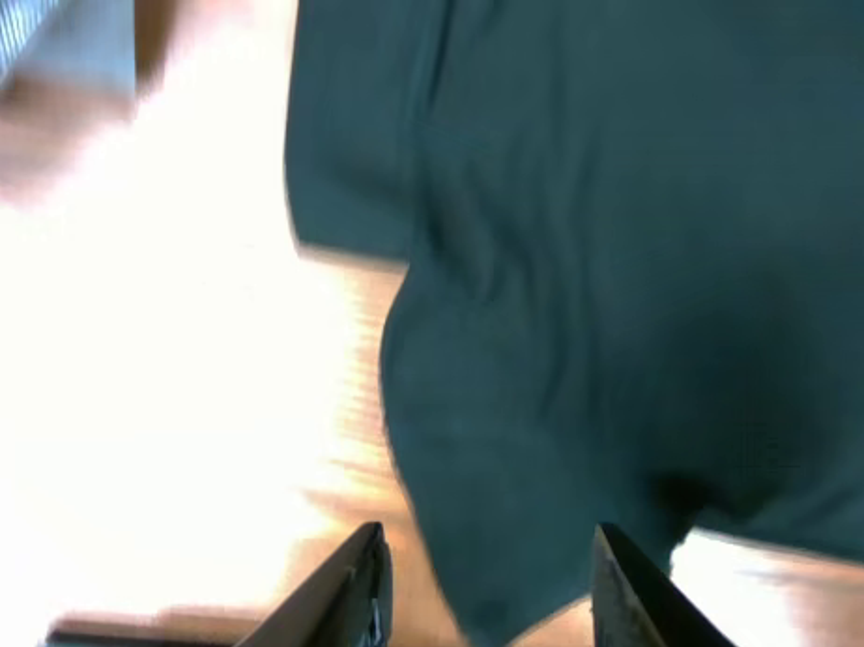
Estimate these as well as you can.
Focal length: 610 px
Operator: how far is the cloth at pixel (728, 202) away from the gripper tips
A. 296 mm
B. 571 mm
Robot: A
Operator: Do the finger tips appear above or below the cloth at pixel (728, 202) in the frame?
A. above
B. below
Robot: B
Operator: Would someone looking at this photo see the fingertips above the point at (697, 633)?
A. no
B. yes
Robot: B
